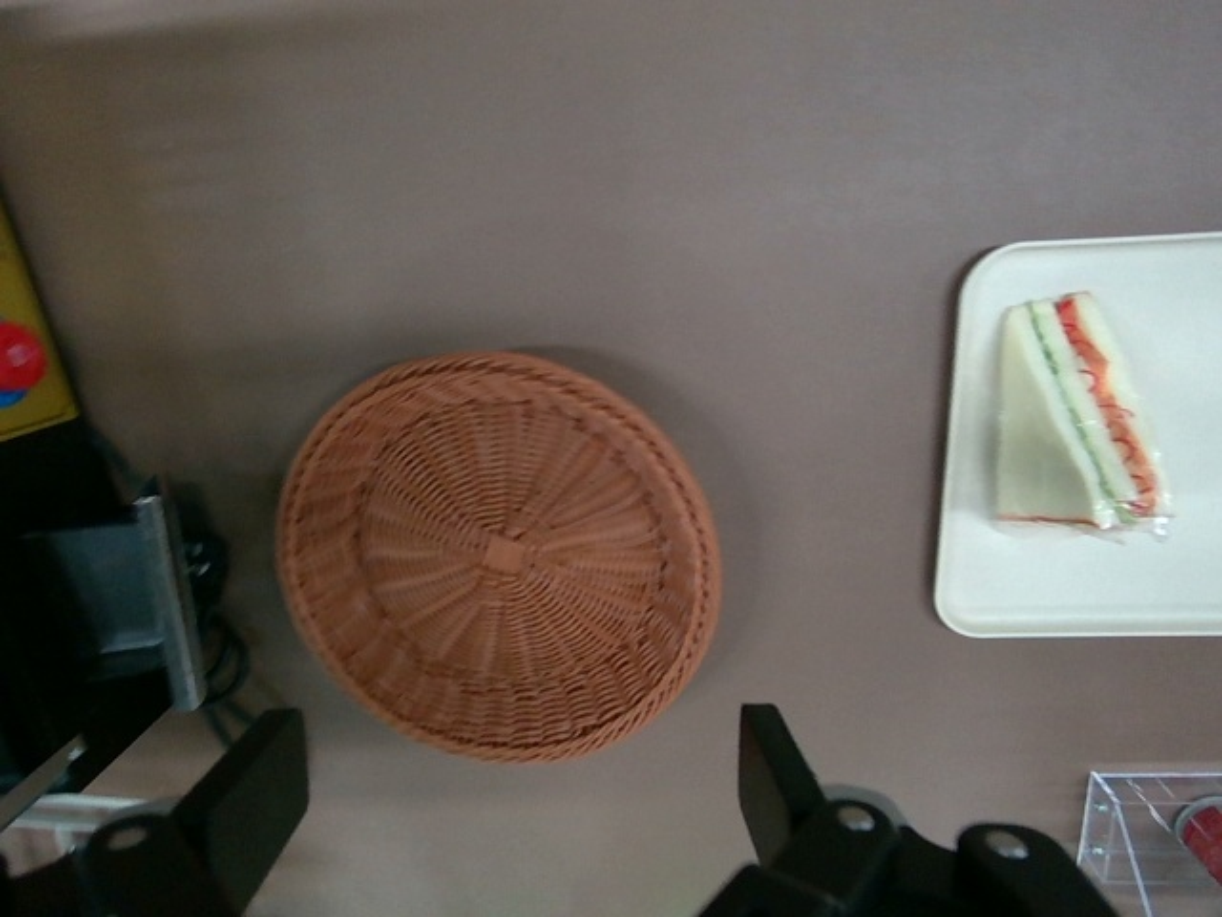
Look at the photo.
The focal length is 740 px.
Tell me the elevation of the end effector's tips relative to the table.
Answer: 34.7 cm.
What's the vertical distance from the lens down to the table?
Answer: 48.4 cm.
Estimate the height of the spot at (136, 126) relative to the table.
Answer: 0.0 cm.
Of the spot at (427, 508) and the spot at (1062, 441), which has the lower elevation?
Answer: The spot at (427, 508).
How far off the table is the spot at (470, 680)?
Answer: 1.9 cm.
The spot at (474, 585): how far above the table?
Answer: 1.7 cm.
